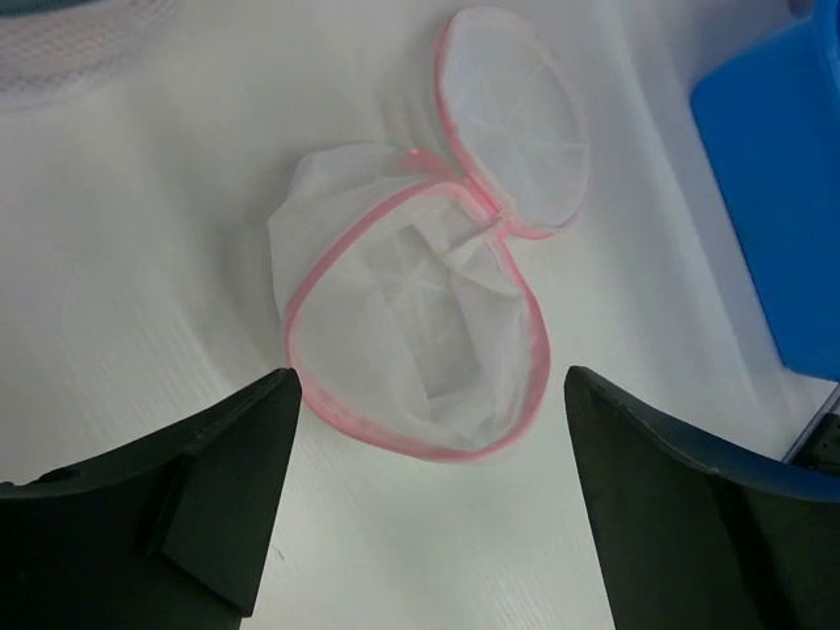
**Question:** Lateral offset, tool tip to the laundry bag at <415, 337>?
**Answer:** left by 0.9 centimetres

**Question:** How far ahead along the tool axis is the laundry bag at <415, 337> from the TCP?
**Answer:** roughly 11.4 centimetres

